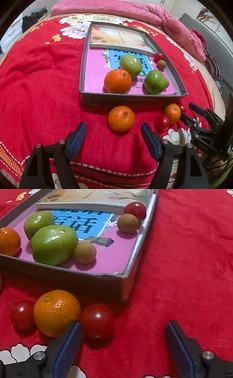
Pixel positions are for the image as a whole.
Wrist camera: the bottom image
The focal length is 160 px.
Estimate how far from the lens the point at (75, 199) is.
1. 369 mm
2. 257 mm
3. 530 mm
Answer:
2. 257 mm
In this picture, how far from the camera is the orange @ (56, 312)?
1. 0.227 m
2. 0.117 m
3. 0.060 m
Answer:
2. 0.117 m
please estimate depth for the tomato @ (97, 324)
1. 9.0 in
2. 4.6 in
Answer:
2. 4.6 in
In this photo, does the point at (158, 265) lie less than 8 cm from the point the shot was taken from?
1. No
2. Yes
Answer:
1. No
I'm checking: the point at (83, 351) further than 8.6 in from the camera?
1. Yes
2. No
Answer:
2. No
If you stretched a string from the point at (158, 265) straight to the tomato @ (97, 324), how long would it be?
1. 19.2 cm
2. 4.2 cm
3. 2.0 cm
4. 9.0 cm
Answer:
4. 9.0 cm
